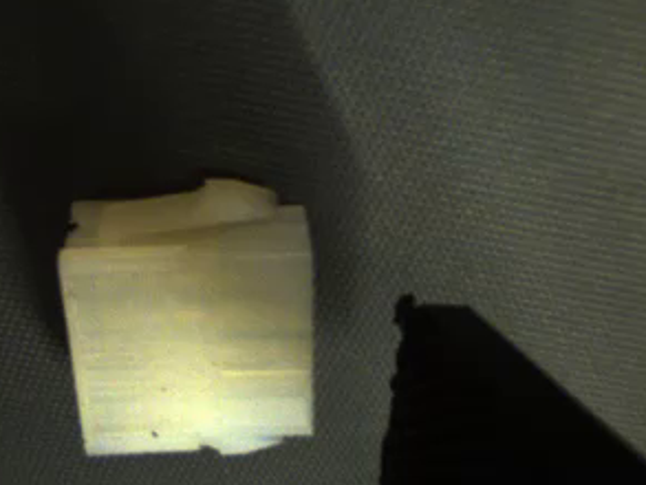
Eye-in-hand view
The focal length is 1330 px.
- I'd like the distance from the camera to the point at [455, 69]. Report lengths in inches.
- Estimated at 4.9 in.
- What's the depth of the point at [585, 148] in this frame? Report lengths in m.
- That's 0.130 m.
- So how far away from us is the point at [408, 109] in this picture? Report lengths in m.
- Depth: 0.126 m.
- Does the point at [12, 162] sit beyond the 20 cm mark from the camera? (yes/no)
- no
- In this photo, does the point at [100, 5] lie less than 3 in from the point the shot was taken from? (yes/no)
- no
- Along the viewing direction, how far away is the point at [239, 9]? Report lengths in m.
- 0.120 m, roughly.
